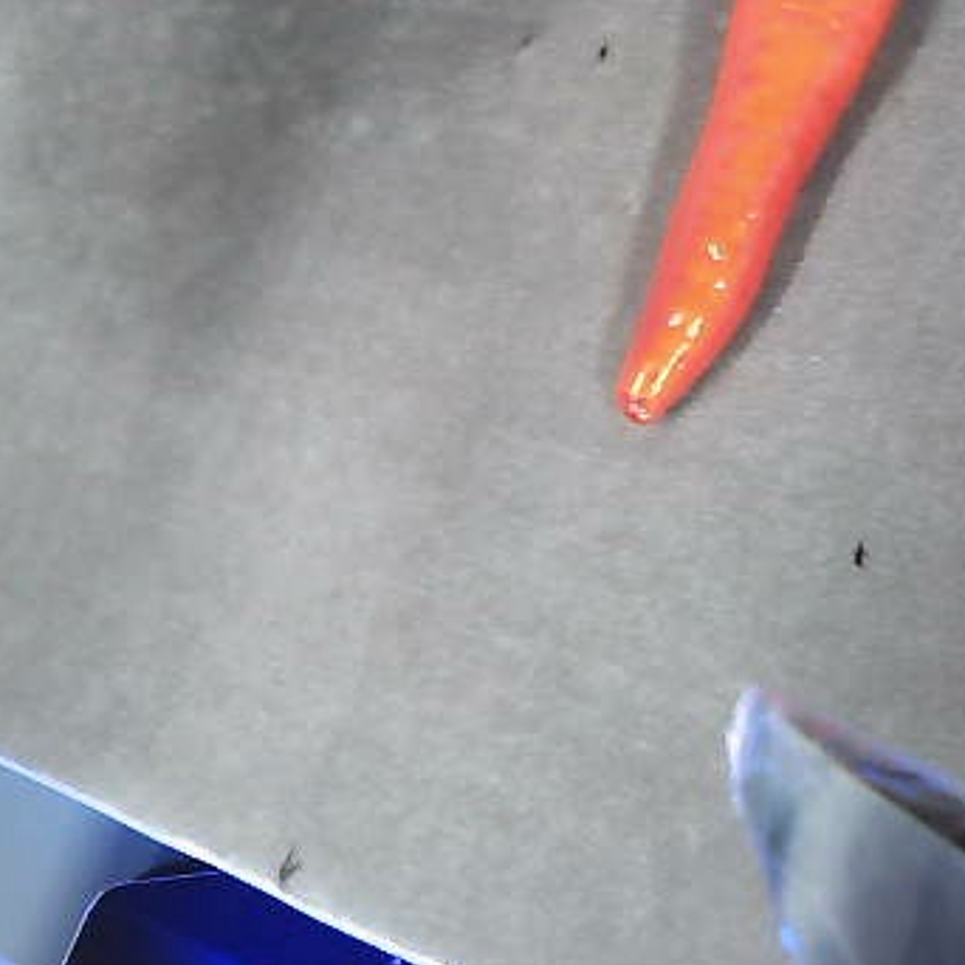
Q1. How far does the arm still need to advance before the fingertips are even with the carrot located at (763, 117)? Measure in cm.
A1. 21.5

Q2. how do i move the hand so it points straight at the carrot located at (763, 117), left/right and up/down
Measure in cm.
A2. right: 11.4; up: 4.2

